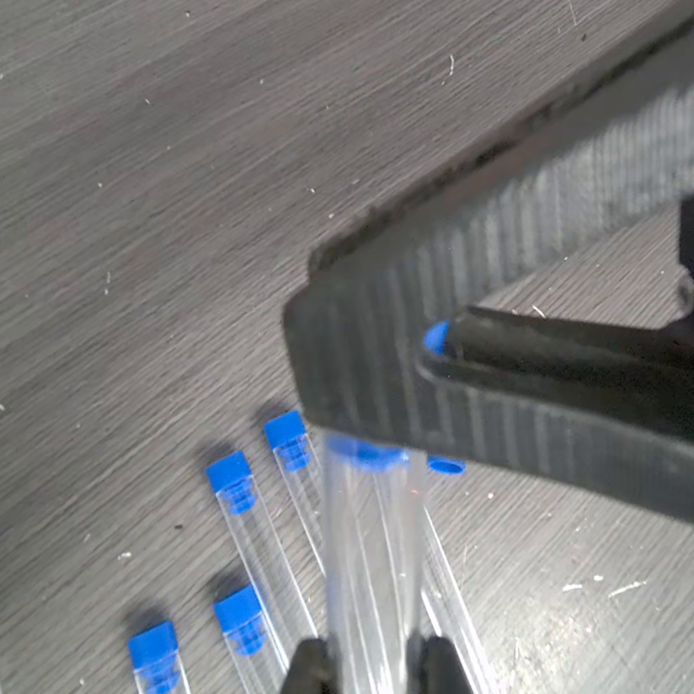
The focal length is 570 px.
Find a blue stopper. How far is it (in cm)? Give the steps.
Location: (155, 647)
Edges: (147, 630), (168, 693)
Size in the image = √((168 - 147)² + (693 - 630)²) = 66 px
Actual size ≈ 2.2 cm
Distance from the camera = focal length · actual size / size in the image = 570 · 2.2 / 66 = 19.0 cm
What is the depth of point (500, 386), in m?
0.07
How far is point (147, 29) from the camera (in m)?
0.27
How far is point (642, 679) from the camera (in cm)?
24.2
